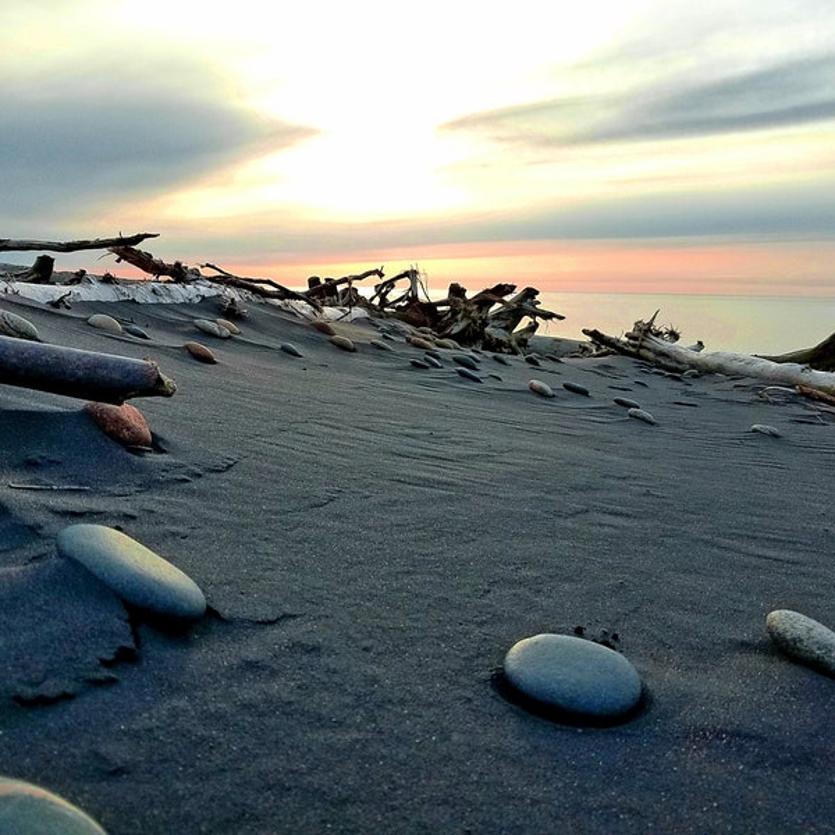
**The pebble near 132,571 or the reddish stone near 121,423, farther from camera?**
the reddish stone

